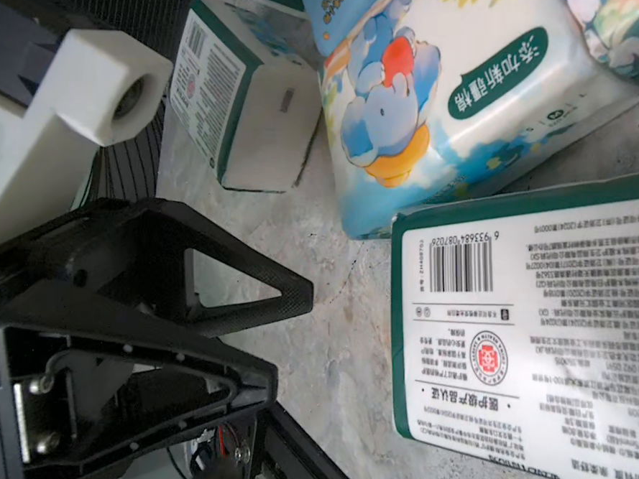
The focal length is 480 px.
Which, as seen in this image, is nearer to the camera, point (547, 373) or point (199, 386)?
point (547, 373)

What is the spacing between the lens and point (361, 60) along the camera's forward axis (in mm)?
224

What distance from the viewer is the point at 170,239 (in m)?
0.253

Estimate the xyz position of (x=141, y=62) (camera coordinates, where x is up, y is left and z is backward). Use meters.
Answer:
(0.058, 0.057, -0.191)

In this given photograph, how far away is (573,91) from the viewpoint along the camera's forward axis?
146 mm

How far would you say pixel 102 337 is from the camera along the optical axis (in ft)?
0.631

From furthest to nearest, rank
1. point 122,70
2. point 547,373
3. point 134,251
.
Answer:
point 134,251 > point 122,70 > point 547,373

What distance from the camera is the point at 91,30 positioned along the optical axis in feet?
0.622

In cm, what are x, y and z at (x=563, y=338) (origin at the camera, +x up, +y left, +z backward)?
(-2.9, -7.3, -13.4)

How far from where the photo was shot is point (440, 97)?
0.594 feet

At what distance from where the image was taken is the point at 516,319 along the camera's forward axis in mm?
150

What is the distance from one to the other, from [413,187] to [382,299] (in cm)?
11.4

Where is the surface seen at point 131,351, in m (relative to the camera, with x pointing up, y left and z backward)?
(-0.035, 0.060, -0.200)

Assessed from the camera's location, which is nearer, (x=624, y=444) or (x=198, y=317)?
(x=624, y=444)

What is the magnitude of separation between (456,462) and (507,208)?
153 millimetres

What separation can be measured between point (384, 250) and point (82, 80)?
0.563ft

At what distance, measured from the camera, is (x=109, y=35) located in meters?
0.193

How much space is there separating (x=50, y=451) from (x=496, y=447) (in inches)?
5.94

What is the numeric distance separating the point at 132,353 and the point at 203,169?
36.8cm

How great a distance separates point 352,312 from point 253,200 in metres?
0.163

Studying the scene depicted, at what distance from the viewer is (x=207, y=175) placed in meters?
0.541

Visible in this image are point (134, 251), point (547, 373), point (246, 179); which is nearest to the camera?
point (547, 373)

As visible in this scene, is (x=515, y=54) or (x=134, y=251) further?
(x=134, y=251)
